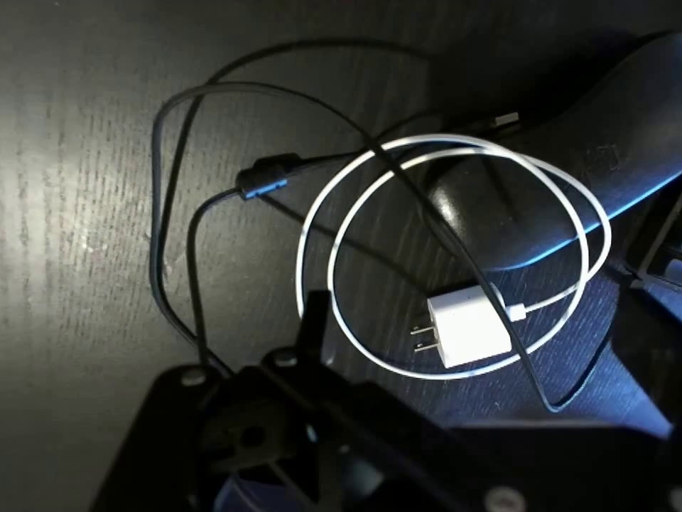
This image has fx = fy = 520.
the spot at pixel (642, 191)/the spot at pixel (35, 345) farther from lens: spot at pixel (35, 345)
farther one between the spot at pixel (325, 466) and the spot at pixel (114, 76): spot at pixel (114, 76)
deeper of the spot at pixel (362, 329) and the spot at pixel (592, 109): spot at pixel (362, 329)
